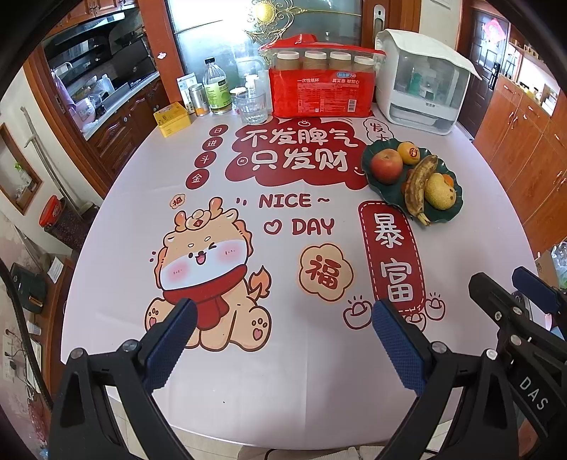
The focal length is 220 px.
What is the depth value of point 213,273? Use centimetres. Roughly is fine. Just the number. 32
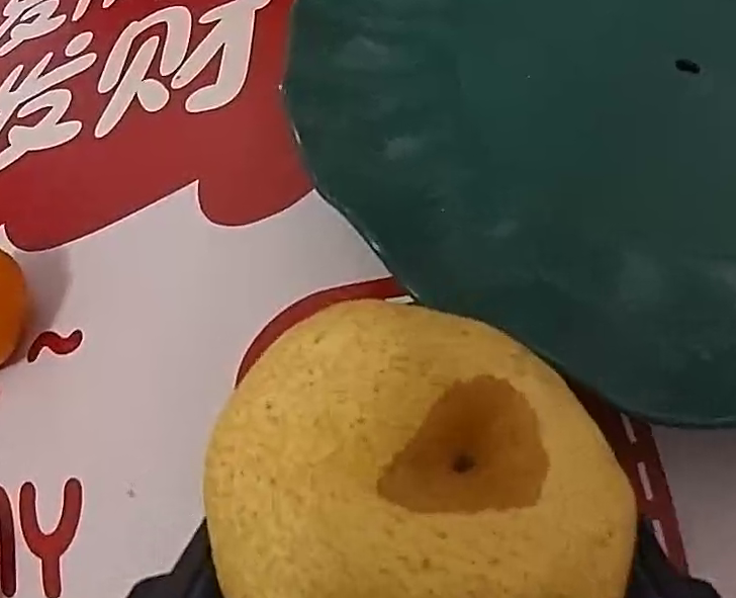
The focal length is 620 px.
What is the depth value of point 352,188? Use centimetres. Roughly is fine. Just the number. 14
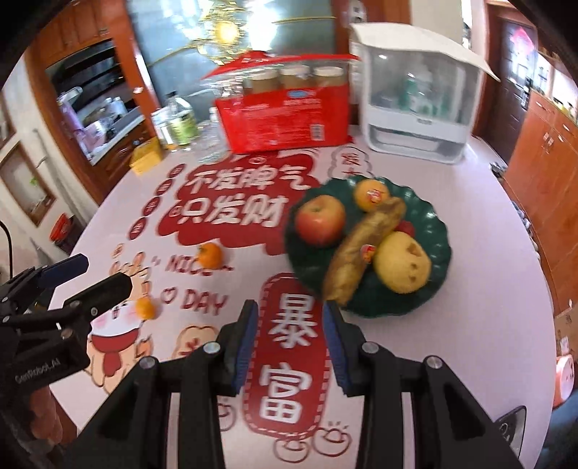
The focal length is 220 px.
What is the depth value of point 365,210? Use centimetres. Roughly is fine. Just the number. 31
